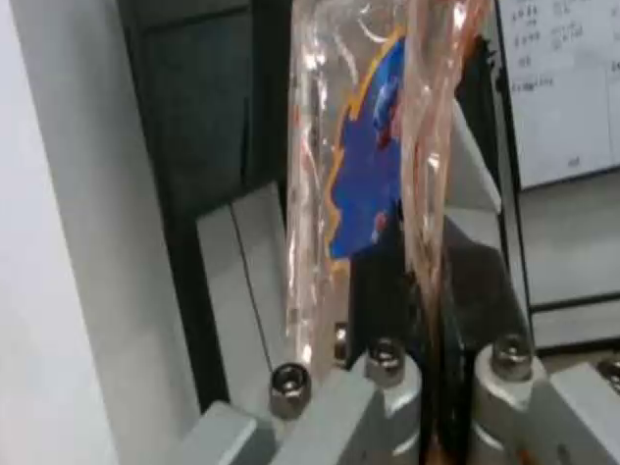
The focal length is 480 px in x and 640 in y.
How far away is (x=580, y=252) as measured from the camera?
8.208 feet

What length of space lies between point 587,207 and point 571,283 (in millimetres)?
337

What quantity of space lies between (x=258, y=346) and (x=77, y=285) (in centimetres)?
47.0

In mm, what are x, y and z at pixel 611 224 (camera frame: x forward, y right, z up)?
(2426, 1653, 34)

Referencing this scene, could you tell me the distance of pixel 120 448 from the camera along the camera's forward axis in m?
0.79

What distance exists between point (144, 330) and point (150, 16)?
382 mm

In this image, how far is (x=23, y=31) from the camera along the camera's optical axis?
68.8 cm

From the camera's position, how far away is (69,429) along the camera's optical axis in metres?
0.78

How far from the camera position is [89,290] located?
75.4cm

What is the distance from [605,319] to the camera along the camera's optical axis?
250.7 centimetres

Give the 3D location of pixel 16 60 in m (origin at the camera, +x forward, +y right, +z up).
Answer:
(0.684, -0.381, 0.169)

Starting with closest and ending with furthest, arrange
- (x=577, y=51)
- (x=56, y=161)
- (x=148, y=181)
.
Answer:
1. (x=56, y=161)
2. (x=148, y=181)
3. (x=577, y=51)

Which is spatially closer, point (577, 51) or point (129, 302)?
point (129, 302)

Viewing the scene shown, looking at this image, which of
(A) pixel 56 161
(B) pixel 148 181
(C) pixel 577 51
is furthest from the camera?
(C) pixel 577 51

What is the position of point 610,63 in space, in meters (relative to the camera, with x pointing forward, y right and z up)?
(2.170, 1.470, 0.623)

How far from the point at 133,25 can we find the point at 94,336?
0.35 metres

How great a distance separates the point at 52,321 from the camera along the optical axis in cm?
75.0

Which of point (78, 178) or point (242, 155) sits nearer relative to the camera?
point (78, 178)

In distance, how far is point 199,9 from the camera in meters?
0.87

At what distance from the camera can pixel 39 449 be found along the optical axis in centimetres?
80.3

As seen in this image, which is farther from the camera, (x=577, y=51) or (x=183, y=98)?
(x=577, y=51)

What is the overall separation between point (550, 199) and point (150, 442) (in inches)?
91.55

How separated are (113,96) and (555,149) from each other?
217.0 centimetres
